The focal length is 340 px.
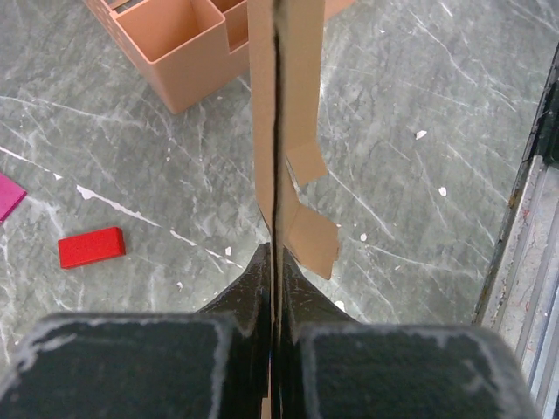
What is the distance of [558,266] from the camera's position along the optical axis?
0.36m

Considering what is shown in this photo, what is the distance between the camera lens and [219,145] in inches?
14.93

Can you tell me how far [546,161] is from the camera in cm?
39.3

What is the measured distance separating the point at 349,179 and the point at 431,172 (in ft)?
0.31

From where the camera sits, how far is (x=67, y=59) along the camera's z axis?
397mm

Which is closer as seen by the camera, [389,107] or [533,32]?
[389,107]

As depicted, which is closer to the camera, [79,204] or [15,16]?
[79,204]

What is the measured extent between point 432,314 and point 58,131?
445 mm

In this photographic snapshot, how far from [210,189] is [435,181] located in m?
0.25

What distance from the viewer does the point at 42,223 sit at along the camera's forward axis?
348mm

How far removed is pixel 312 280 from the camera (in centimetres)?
34.8

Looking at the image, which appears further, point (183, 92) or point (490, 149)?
point (490, 149)

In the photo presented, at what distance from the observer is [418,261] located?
358 mm

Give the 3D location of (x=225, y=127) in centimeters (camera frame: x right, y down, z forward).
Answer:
(-5.9, -9.4, 38.5)

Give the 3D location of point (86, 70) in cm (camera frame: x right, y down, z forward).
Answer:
(-22.4, -16.5, 39.5)

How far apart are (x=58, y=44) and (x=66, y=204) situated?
0.661ft

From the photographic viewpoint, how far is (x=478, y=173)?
386 millimetres

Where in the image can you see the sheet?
(279, 114)

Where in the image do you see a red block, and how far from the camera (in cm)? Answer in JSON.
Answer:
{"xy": [92, 247], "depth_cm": 33.2}
